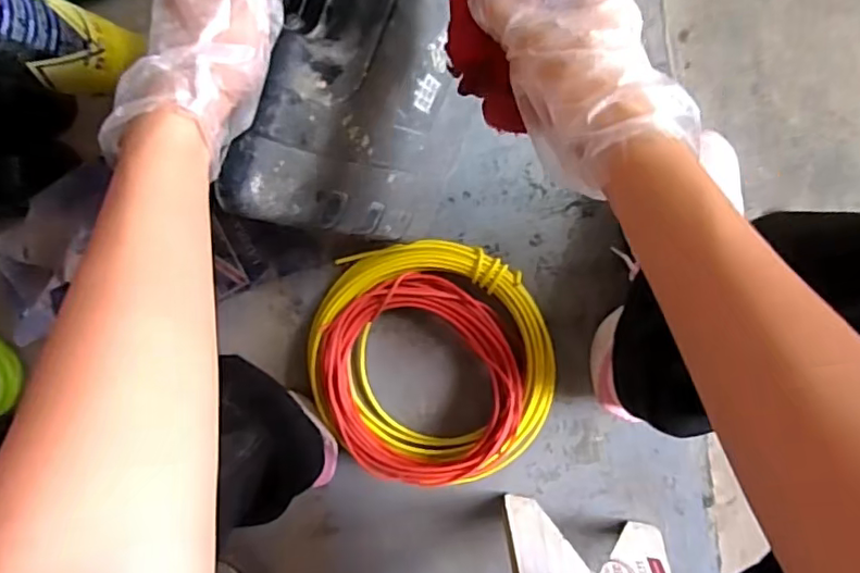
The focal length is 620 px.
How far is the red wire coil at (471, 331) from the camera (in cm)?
63.4
